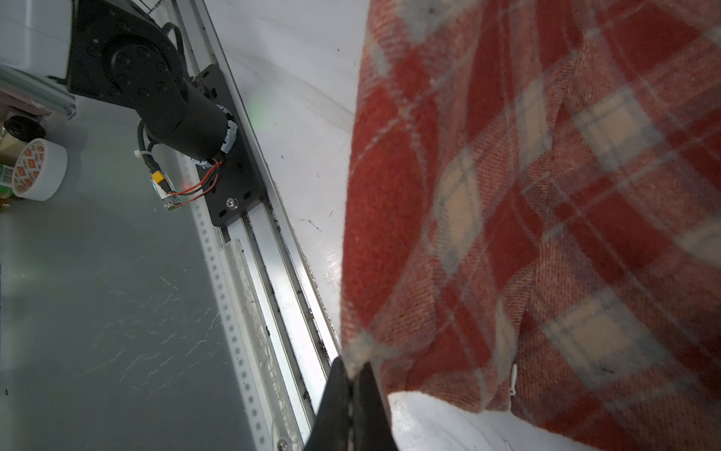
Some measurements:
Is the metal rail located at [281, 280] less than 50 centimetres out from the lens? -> yes
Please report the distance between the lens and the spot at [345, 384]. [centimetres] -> 7.8 centimetres or so.
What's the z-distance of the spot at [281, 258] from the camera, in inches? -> Approximately 10.1 inches.
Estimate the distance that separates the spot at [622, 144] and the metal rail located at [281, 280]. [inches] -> Approximately 11.4 inches.
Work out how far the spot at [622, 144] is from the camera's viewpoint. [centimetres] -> Roughly 17.6 centimetres from the viewpoint.
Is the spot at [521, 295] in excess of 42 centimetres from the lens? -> no
